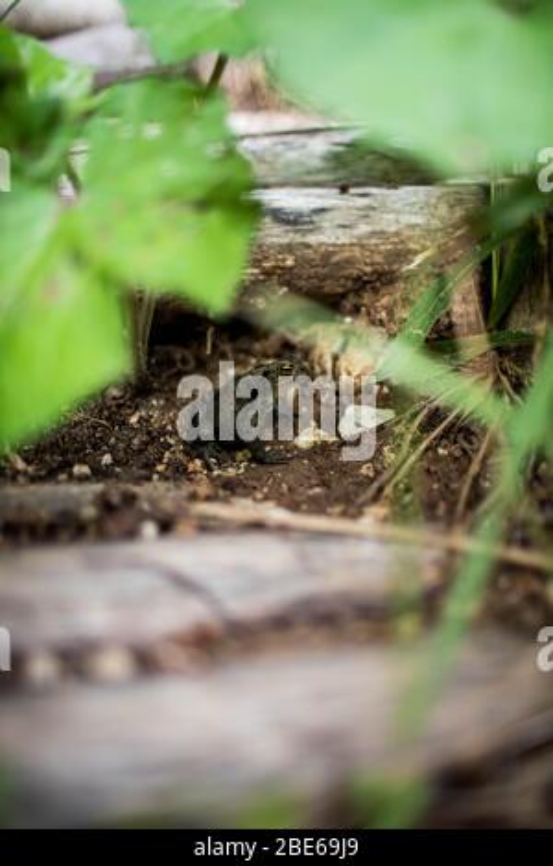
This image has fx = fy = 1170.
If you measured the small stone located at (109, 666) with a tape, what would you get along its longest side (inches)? 0.9 inches
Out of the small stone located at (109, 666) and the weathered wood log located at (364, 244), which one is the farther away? the weathered wood log
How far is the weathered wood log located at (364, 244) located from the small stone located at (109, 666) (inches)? 14.9 inches
